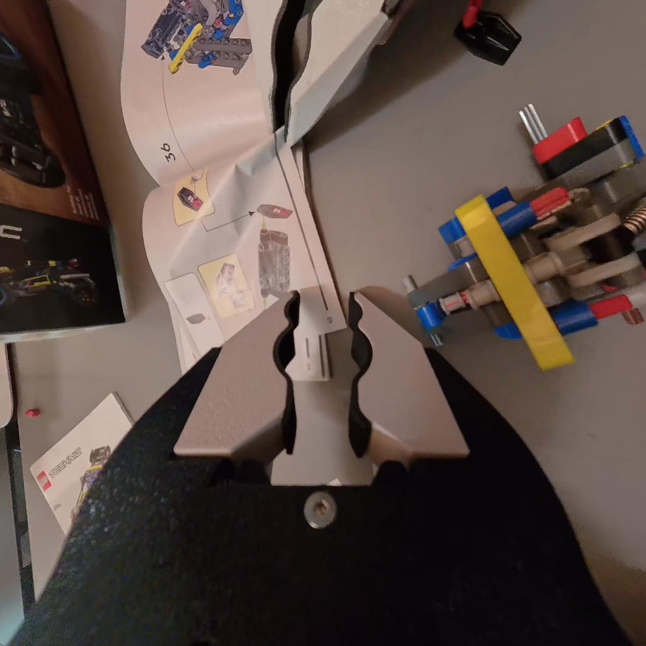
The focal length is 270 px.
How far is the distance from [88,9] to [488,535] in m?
0.350

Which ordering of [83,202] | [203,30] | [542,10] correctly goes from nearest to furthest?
[542,10] → [203,30] → [83,202]

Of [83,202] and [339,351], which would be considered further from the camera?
[83,202]

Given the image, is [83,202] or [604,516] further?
[83,202]

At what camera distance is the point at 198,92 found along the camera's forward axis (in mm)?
154

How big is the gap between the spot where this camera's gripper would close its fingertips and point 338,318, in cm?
1.5

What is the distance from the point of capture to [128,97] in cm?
16.7

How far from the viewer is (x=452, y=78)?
0.429ft

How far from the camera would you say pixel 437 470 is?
0.198 feet

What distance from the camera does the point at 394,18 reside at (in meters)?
0.102

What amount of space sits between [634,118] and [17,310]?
30.5 centimetres

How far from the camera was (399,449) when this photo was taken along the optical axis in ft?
0.212

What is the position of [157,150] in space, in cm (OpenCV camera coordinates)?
(-10.1, -10.5, 16.6)

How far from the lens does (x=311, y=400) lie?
0.167 meters

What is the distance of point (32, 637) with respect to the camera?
0.130ft

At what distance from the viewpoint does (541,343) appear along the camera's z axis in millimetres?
78

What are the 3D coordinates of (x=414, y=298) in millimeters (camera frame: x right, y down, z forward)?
(45, -12, 133)

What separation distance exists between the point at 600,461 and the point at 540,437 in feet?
0.082

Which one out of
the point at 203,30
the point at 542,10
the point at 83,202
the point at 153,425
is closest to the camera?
the point at 153,425

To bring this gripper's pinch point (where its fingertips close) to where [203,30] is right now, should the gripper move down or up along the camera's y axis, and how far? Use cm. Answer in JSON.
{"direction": "up", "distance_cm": 15.2}

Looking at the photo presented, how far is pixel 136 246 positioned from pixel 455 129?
0.212m

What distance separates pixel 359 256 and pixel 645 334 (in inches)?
5.18

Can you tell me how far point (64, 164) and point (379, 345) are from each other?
23.6 centimetres

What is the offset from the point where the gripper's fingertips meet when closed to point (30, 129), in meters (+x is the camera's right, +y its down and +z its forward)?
(-0.177, -0.103, 0.012)

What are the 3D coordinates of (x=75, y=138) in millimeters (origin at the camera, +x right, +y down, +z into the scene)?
(-173, -129, 190)

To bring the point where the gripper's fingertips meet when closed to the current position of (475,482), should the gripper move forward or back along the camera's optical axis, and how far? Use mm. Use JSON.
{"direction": "back", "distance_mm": 95}

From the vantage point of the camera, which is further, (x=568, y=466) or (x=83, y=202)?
(x=83, y=202)
